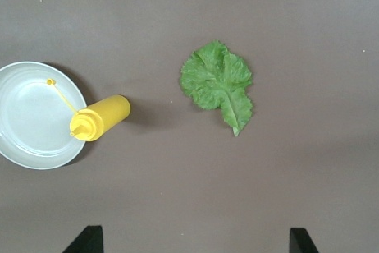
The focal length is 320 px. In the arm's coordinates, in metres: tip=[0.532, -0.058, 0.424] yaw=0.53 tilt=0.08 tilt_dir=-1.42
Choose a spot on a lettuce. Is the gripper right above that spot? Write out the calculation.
Lettuce: pixel (218, 81)
Where the gripper would land: (218, 109)
Error right in the picture ≈ 0.002 m
Error up in the picture ≈ 0.051 m
Picture right, in the arm's axes = (cos(yaw), sin(yaw)) = (cos(0.53), sin(0.53)) = (0.863, 0.506)
Picture up, in the arm's axes = (-sin(yaw), cos(yaw)) = (-0.506, 0.863)
Move = error right * picture right + error up * picture up = 0.002 * (0.863, 0.506) + 0.051 * (-0.506, 0.863) = (-0.024, 0.045) m
Target = tip + move = (0.532, -0.058) + (-0.024, 0.045) = (0.508, -0.013) m
Distance to move = sqrt((-0.024)^2 + 0.045^2) = 0.051 m
Lined up (within 0.02 m)? 0.051 >= 0.02, so no
